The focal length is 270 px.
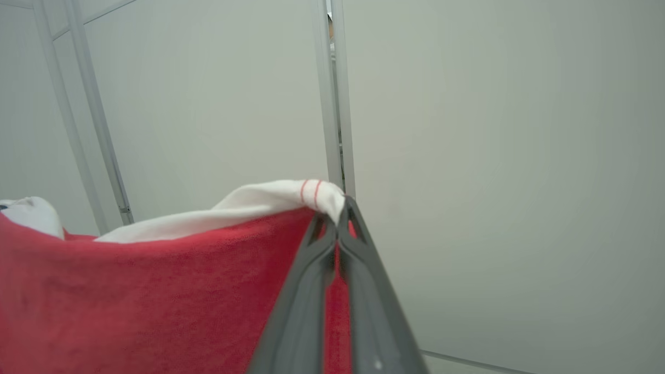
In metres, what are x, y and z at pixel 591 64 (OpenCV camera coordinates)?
(0.397, -0.187, 0.400)

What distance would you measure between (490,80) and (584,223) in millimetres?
297

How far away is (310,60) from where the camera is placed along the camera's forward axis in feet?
1.897

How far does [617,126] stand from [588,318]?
35.9cm

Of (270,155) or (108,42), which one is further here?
(108,42)

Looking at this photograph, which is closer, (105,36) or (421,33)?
(421,33)

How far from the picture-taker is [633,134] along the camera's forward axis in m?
0.402

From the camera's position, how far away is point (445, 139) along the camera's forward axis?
513mm

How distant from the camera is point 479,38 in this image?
1.468 feet

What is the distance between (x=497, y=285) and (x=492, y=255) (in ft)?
0.223

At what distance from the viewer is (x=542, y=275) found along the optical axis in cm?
51.4

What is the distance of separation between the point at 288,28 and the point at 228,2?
20.6 cm

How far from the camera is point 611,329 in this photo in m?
0.490

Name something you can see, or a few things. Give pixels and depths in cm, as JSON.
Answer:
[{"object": "pale wall", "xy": [498, 151], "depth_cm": 48.4}]

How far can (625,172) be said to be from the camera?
0.420m

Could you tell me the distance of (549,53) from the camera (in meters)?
0.419

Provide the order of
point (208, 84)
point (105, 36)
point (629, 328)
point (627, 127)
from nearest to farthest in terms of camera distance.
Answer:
1. point (627, 127)
2. point (629, 328)
3. point (208, 84)
4. point (105, 36)

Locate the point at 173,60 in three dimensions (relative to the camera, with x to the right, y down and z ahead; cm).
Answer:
(-46.3, -36.8, 76.7)
